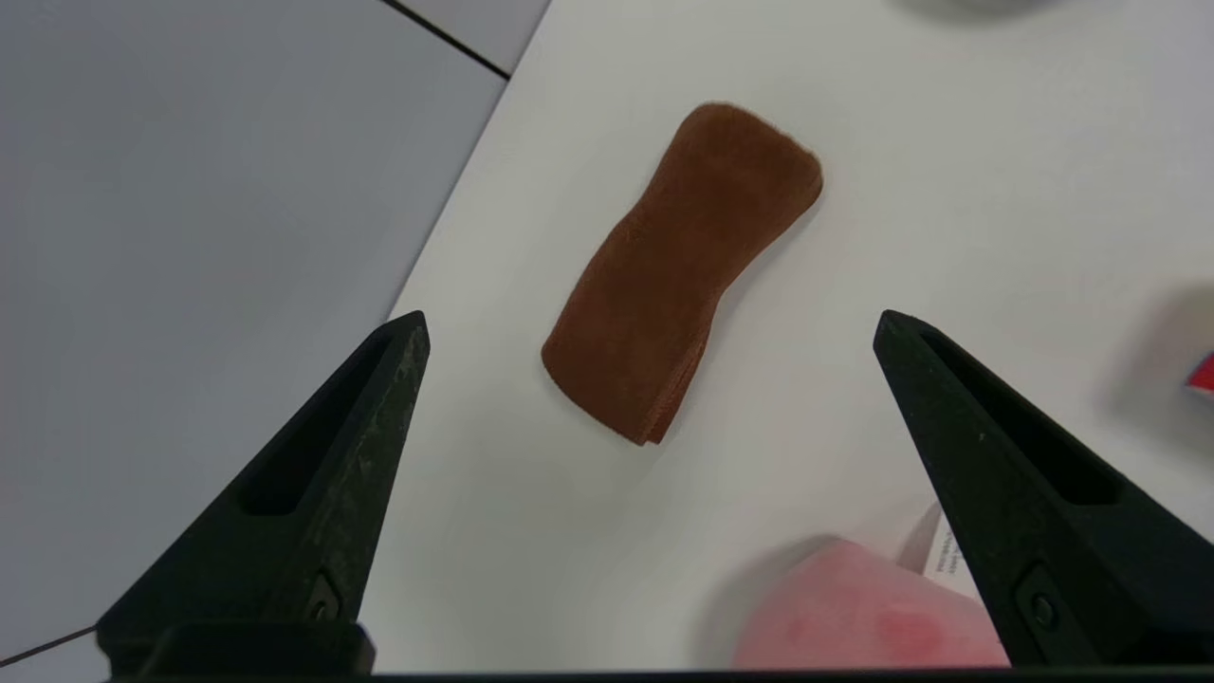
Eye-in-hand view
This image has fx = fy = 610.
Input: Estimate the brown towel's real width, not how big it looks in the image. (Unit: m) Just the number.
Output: 0.060
